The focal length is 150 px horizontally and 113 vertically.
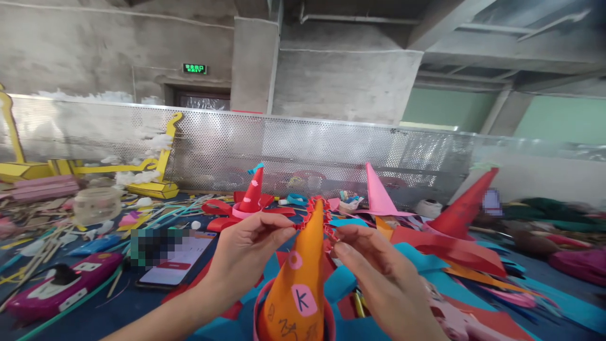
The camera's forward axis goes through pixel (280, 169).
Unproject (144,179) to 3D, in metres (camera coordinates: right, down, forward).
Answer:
(-0.553, 0.053, 0.608)

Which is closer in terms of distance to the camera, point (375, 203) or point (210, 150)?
point (375, 203)

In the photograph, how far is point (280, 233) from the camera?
17.4 cm

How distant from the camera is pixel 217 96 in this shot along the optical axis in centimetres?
212.7

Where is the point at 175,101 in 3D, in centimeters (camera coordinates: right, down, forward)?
(-155.8, -134.1, 222.2)

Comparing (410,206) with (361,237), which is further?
(410,206)

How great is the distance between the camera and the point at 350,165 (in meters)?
0.70

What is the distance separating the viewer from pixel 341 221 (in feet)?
1.67

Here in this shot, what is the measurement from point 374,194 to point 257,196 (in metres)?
0.46

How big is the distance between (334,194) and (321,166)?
20.6 centimetres

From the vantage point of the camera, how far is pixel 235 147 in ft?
2.45

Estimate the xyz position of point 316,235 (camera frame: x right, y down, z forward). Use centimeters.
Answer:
(4.2, 10.3, 17.5)

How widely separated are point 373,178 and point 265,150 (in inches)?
20.19

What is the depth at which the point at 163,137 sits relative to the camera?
0.58 meters

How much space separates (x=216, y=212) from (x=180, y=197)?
0.27m

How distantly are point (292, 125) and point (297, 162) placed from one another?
0.758ft

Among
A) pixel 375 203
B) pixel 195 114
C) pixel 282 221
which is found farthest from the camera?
pixel 195 114

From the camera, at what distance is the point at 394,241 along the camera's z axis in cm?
43.1

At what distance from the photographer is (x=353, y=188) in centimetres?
75.2

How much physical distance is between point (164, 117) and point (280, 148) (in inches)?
21.09

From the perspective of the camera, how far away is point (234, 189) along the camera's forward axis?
788 millimetres

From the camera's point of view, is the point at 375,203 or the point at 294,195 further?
the point at 294,195

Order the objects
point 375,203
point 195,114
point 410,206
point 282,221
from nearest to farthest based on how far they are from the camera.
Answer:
point 282,221 → point 375,203 → point 195,114 → point 410,206
